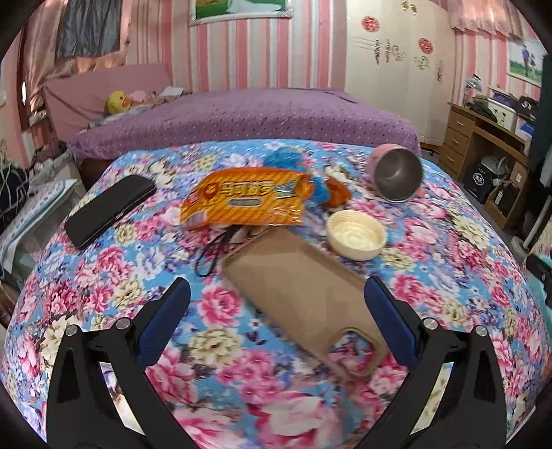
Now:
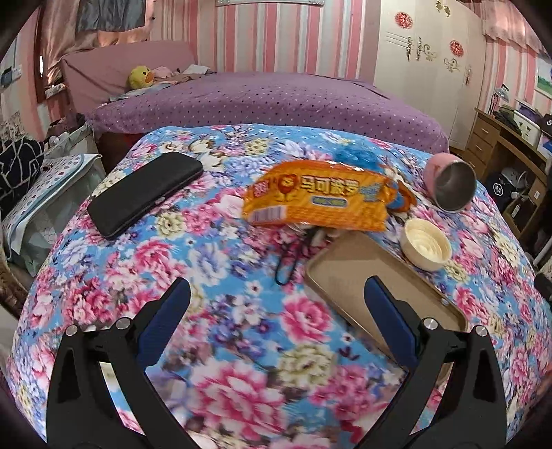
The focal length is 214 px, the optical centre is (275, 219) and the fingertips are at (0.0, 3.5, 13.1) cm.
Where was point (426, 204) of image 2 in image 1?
[367, 196]
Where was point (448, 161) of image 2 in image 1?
[385, 150]
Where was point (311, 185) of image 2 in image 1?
[230, 189]
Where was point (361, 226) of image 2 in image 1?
[274, 221]
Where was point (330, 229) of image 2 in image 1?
[251, 227]
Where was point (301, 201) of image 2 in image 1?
[220, 204]
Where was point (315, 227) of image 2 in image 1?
[233, 226]
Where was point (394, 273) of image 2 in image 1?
[315, 264]
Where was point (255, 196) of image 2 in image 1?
[189, 205]
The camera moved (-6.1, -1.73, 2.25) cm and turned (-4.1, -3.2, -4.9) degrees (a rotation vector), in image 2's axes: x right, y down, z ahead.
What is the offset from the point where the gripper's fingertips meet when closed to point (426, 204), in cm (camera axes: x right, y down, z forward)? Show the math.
In image 1: (367, 196)
Lens distortion: too large to triangulate
Estimated depth ~ 23.1 cm
Right of the camera ~ 20.0 cm
Down from the camera ~ -2.1 cm
Offset = (right, down, depth) - fingertips = (20.0, -2.1, 23.1) - (0.0, 3.5, 13.1) = (20.0, -5.6, 10.0) cm
Between the fingers? no
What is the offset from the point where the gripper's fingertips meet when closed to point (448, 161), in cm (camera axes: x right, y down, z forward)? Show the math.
In image 1: (385, 150)
Lens distortion: too large to triangulate
Estimated depth ~ 20.1 cm
Right of the camera ~ 22.3 cm
Down from the camera ~ -7.5 cm
Offset = (right, down, depth) - fingertips = (22.3, -7.5, 20.1) - (0.0, 3.5, 13.1) = (22.3, -11.0, 7.0) cm
Between the fingers? no
